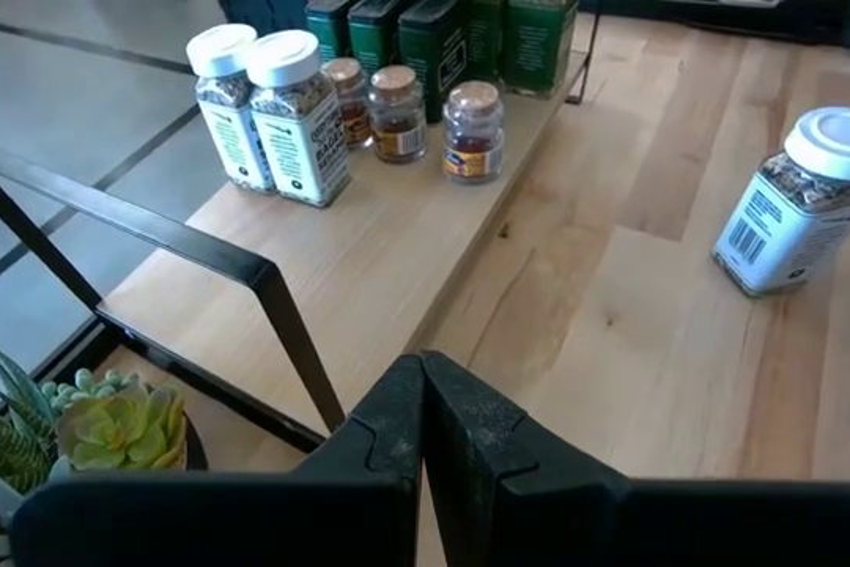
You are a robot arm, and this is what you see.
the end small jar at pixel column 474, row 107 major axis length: 6.6 cm.
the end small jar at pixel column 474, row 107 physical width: 3.8 cm.
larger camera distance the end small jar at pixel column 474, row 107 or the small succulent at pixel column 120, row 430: The end small jar.
